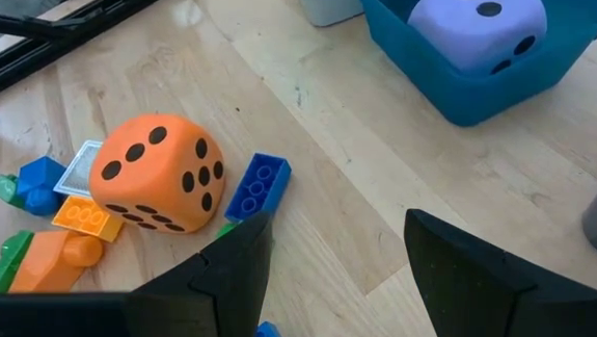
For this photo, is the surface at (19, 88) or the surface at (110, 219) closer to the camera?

the surface at (110, 219)

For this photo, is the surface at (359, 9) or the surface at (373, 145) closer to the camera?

the surface at (373, 145)

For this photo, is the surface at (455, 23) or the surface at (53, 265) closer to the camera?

the surface at (455, 23)

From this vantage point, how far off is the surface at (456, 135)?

approximately 28.5 centimeters

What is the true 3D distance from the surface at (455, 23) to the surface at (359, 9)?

approximately 17.7 centimeters

